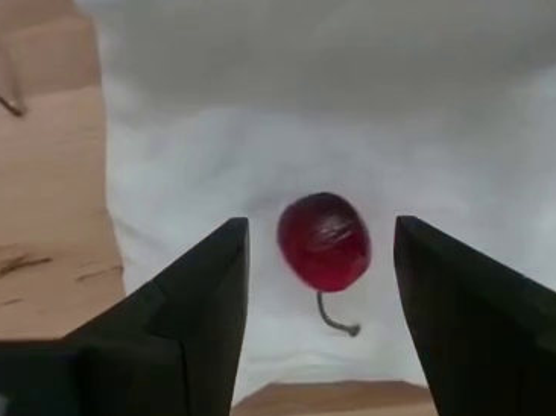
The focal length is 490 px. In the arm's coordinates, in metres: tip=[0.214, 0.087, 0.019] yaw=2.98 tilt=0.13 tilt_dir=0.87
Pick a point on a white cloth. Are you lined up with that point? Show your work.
White cloth: pixel (424, 107)
Where the gripper would land: (328, 214)
Error right in the image ≈ 0.021 m
Error up in the image ≈ 0.024 m
Image right, in the arm's axes = (cos(yaw), sin(yaw)) = (cos(2.98), sin(2.98)) = (-0.987, 0.161)
Image up, in the arm's axes = (-sin(yaw), cos(yaw)) = (-0.161, -0.987)
Move = error right × image right + error up × image up = 0.021 × (-0.987, 0.161) + 0.024 × (-0.161, -0.987) = (-0.025, -0.020) m
Goal = tip + move = (0.214, 0.087) + (-0.025, -0.020) = (0.189, 0.067) m
Distance to move = √((-0.025)² + (-0.020)²) = 0.032 m
Lined up (within 0.02 m)? 0.032 ≥ 0.02, so no
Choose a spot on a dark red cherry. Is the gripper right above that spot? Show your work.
Dark red cherry: pixel (321, 240)
Where the gripper would land: (328, 214)
Error right in the image ≈ -0.002 m
Error up in the image ≈ -0.005 m
Image right, in the arm's axes = (cos(yaw), sin(yaw)) = (cos(2.98), sin(2.98)) = (-0.987, 0.161)
Image up, in the arm's axes = (-sin(yaw), cos(yaw)) = (-0.161, -0.987)
Move = error right × image right + error up × image up = -0.002 × (-0.987, 0.161) + (-0.005) × (-0.161, -0.987) = (0.003, 0.005) m
Goal = tip + move = (0.214, 0.087) + (0.003, 0.005) = (0.217, 0.092) m
Distance to move = √(0.003² + 0.005²) = 0.006 m
Lined up (within 0.02 m)? 0.006 < 0.02, so yes
